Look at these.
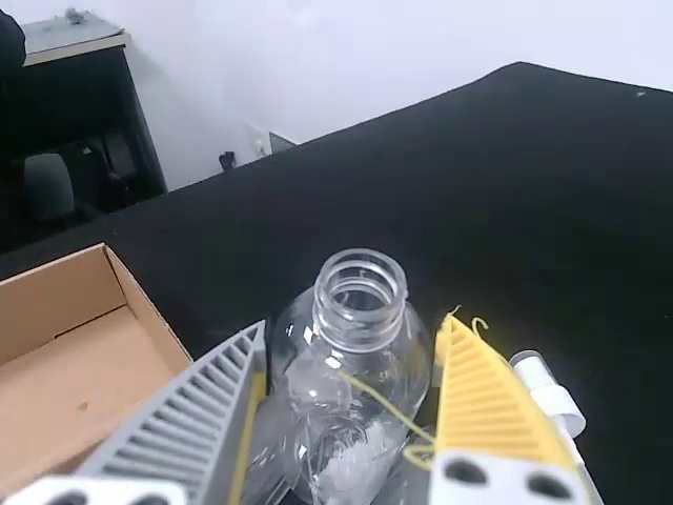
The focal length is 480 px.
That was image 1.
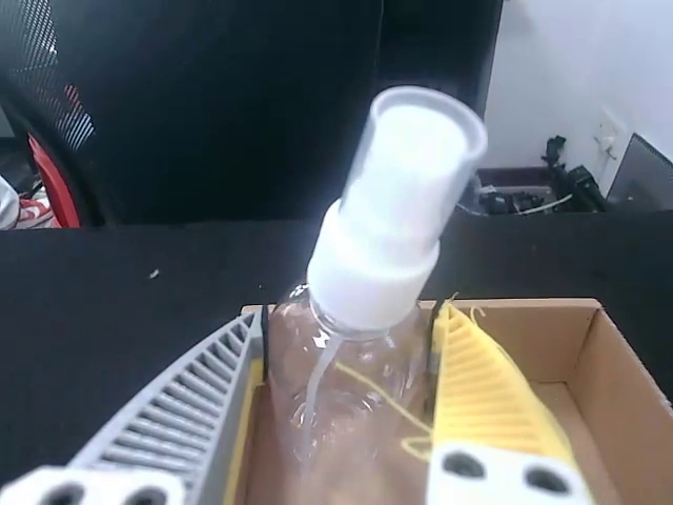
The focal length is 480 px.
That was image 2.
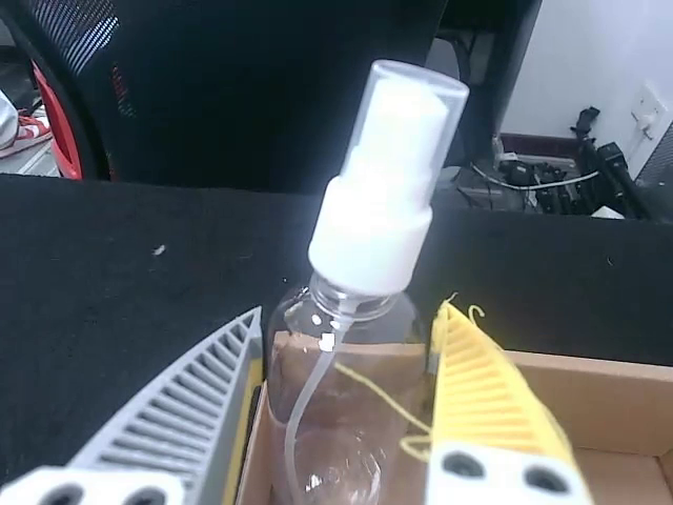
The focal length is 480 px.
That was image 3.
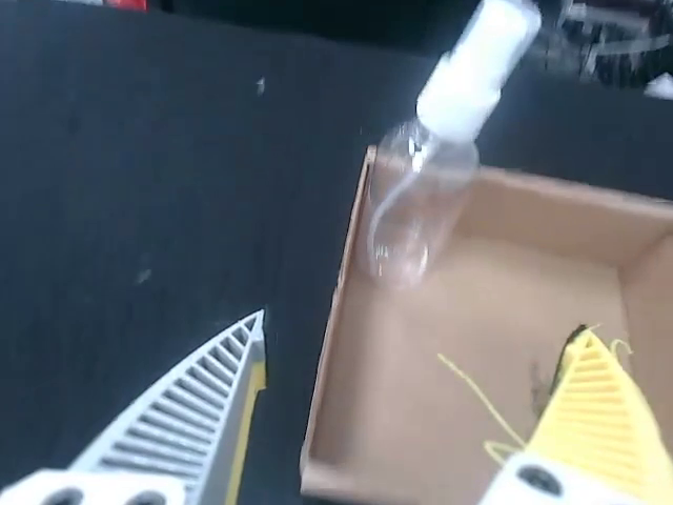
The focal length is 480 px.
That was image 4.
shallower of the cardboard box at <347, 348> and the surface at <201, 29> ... cardboard box at <347, 348>
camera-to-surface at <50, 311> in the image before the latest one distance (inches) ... 9.5
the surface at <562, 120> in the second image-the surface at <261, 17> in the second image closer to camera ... surface at <261, 17> in the second image
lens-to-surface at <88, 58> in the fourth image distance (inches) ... 13.5
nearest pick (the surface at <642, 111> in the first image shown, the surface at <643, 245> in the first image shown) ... surface at <643, 245> in the first image shown
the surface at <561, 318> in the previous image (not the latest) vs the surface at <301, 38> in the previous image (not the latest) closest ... surface at <561, 318> in the previous image (not the latest)
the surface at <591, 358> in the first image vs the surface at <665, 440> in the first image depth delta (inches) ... 1.7
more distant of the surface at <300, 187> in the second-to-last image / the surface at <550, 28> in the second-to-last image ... surface at <550, 28> in the second-to-last image
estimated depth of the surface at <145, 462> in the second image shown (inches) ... 3.1
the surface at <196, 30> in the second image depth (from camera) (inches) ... 16.3
